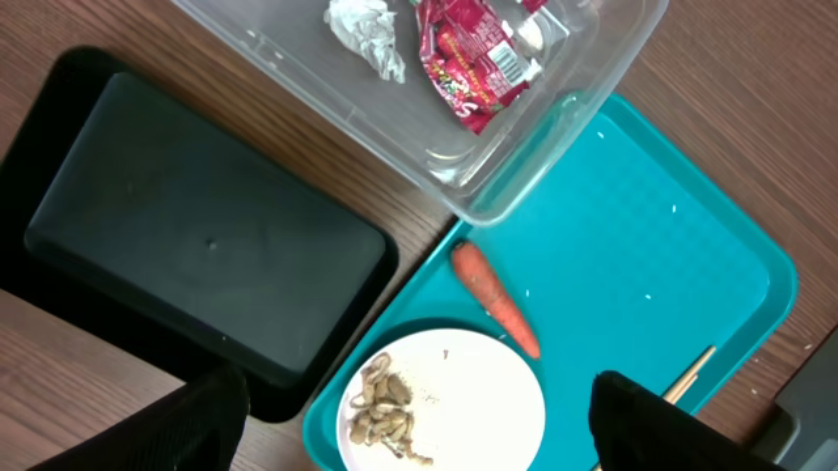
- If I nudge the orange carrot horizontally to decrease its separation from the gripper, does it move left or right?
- left
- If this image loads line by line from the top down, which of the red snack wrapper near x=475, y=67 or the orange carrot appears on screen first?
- the red snack wrapper
